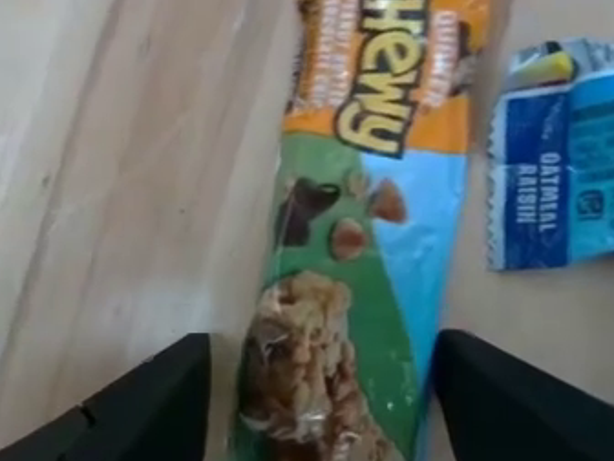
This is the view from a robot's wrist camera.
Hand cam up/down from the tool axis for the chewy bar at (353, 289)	Up
